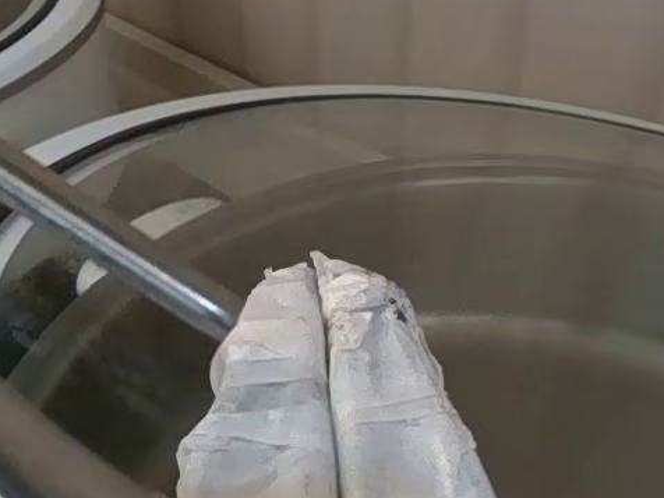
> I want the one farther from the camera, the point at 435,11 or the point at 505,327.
point at 435,11
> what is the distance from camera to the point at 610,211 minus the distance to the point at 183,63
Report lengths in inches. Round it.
-13
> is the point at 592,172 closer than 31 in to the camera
yes
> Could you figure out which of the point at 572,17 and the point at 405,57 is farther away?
point at 405,57
